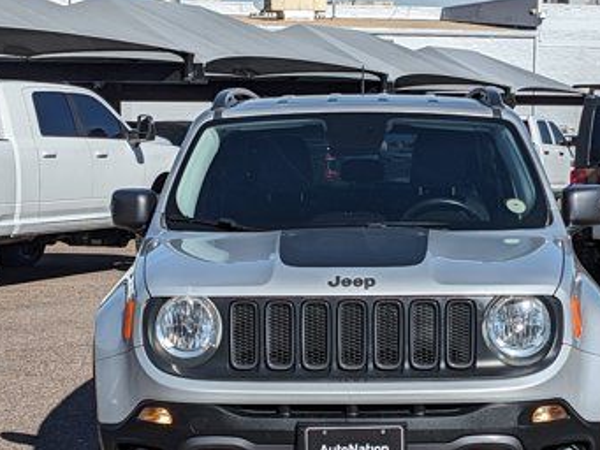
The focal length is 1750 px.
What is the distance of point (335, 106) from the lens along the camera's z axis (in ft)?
24.9

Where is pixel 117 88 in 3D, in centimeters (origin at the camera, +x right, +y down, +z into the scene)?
(-308, -230, 2971)

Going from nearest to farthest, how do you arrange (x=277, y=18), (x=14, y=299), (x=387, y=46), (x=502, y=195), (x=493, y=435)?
1. (x=493, y=435)
2. (x=502, y=195)
3. (x=14, y=299)
4. (x=387, y=46)
5. (x=277, y=18)

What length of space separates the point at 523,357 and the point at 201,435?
1.12m

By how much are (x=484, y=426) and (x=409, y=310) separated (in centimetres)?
47

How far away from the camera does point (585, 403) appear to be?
5897mm

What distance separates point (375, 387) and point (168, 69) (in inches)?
863

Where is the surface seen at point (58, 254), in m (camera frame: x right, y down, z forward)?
(-2.92, 0.35, 21.35)

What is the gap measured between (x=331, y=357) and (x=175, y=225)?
135 centimetres

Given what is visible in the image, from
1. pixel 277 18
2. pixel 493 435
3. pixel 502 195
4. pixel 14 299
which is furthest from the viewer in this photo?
pixel 277 18

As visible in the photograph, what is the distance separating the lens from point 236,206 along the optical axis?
7130 mm

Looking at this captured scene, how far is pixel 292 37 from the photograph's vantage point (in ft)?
104

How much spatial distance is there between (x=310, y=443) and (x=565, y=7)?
56395 mm

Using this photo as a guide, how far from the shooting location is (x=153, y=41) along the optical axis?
2520 cm

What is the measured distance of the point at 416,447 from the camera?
226 inches

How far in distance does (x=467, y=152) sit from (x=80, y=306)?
8.47 meters

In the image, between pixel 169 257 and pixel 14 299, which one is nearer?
pixel 169 257

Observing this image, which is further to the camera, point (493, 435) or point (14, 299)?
point (14, 299)

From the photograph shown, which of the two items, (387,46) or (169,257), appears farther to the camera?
(387,46)

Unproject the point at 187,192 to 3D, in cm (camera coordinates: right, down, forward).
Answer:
(-46, -13, 725)

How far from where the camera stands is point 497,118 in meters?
7.47

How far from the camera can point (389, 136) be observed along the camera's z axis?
7361 millimetres

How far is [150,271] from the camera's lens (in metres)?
6.25
